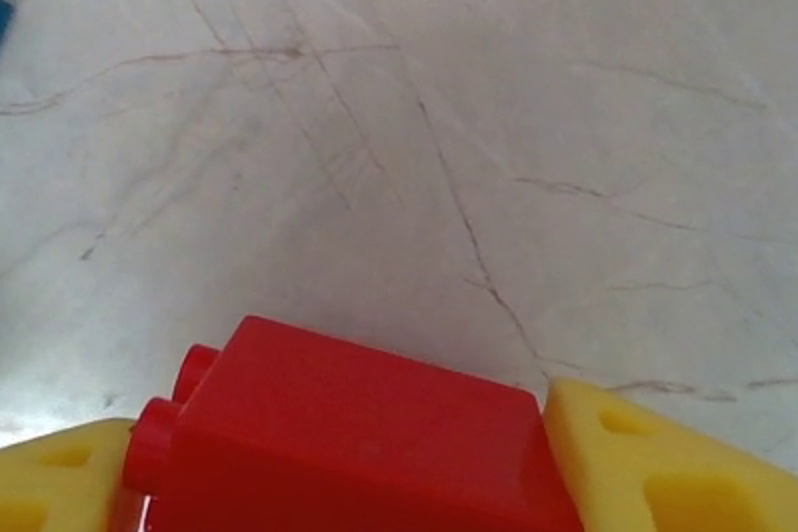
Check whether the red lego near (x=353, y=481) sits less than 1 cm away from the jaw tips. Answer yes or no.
no
